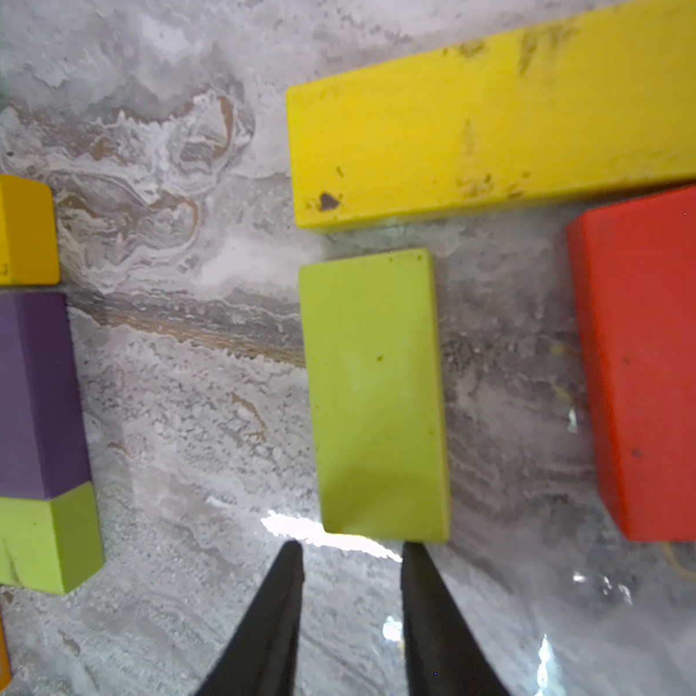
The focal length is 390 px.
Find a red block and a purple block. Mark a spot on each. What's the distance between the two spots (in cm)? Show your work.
Red block: pixel (681, 264), depth ≈ 6.8 cm
Purple block: pixel (28, 424), depth ≈ 12.0 cm
Difference in the image plane ≈ 16.0 cm
Depth difference = 12.0 - 6.8 = 5.2 cm
Total distance = sqrt(difference in the image plane^2 + depth difference^2) = sqrt(16.0^2 + 5.2^2) = 16.8 cm
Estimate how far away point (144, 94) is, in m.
0.11
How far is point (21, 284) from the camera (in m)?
0.12
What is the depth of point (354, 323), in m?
0.09
